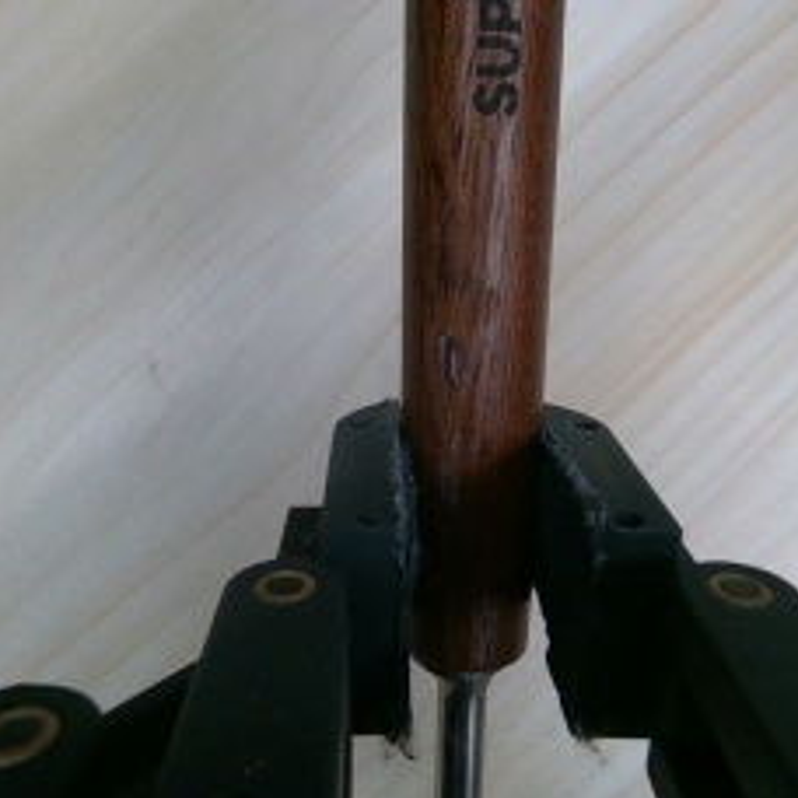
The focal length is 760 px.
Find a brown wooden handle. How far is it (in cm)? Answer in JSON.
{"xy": [484, 61], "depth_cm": 8.1}
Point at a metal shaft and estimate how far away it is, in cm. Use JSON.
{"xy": [463, 691], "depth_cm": 10.2}
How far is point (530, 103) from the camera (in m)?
0.083
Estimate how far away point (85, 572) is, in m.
0.160
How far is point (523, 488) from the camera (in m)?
0.095
